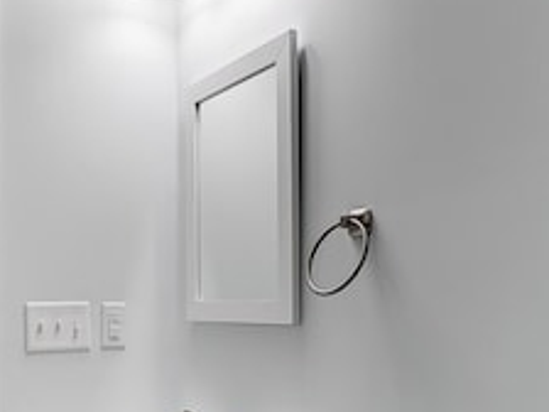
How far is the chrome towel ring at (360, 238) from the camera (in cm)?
140.6
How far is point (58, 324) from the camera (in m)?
1.94
